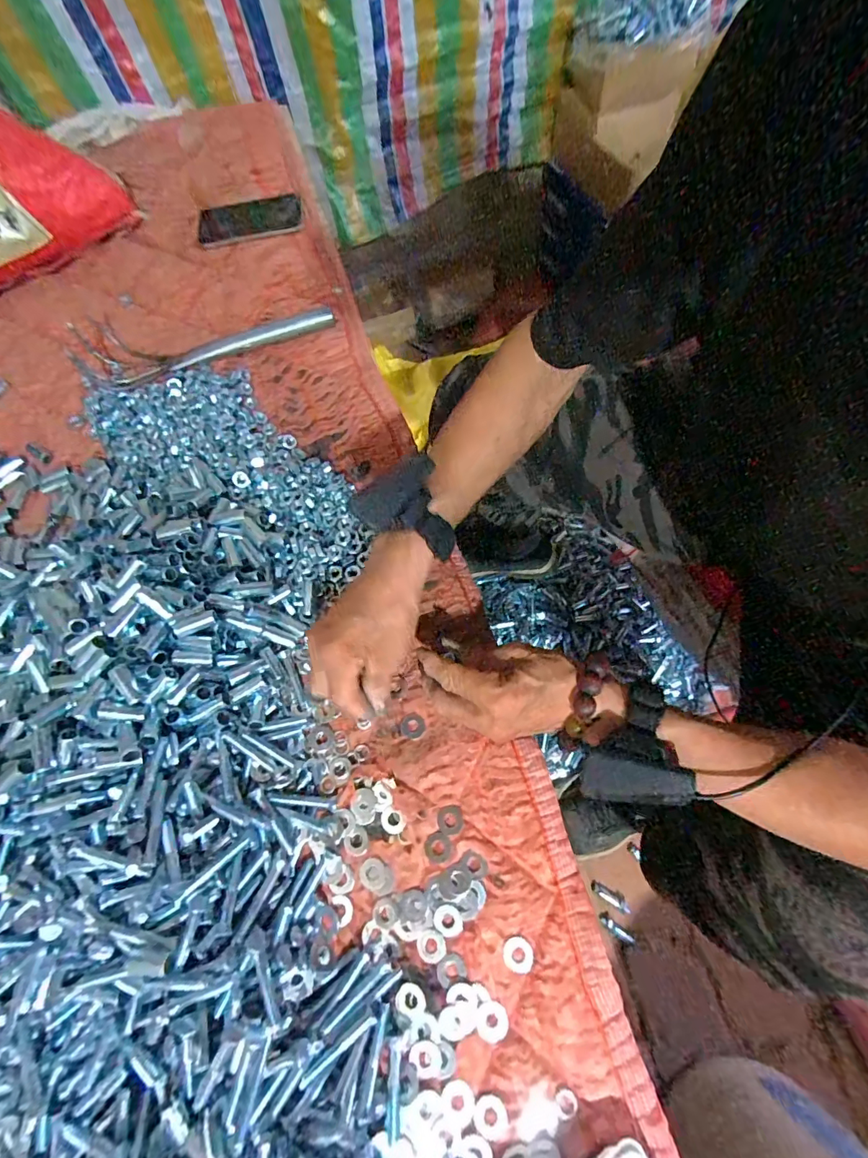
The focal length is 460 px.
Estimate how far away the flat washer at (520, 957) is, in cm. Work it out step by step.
Endpoints: (518, 936), (518, 974)
Physical span ≈ 2.9 cm
Span in the image = 974 - 936 = 38 px
Depth = focal length × physical span / span in the image = 460 × 2.9 / 38 = 35.1 cm
